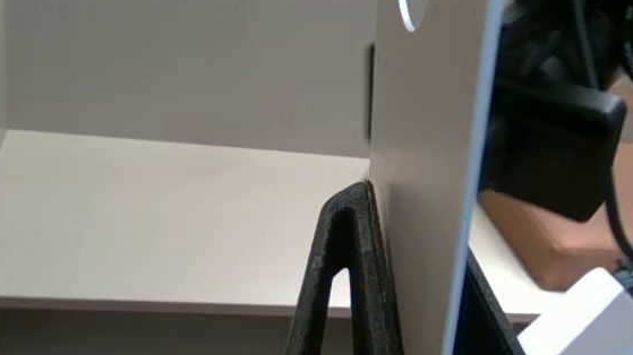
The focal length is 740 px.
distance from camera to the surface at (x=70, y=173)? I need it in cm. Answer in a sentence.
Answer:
The surface at (x=70, y=173) lies at roughly 119 cm from the camera.
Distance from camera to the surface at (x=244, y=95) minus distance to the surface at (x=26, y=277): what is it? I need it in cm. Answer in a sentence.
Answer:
From the camera, the surface at (x=244, y=95) is more distant than the surface at (x=26, y=277) by 40 cm.
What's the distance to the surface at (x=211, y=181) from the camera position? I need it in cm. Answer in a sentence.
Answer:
The camera is separated from the surface at (x=211, y=181) by 130 cm.
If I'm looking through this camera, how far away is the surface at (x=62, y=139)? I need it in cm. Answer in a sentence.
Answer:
The distance between the camera and the surface at (x=62, y=139) comes out to 128 cm.
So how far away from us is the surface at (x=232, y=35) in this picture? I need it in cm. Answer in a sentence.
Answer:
The surface at (x=232, y=35) appears at a camera distance of 129 cm.
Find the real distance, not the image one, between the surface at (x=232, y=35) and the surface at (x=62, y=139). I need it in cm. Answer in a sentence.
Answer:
Going straight from the surface at (x=232, y=35) to the surface at (x=62, y=139) covers 34 cm.
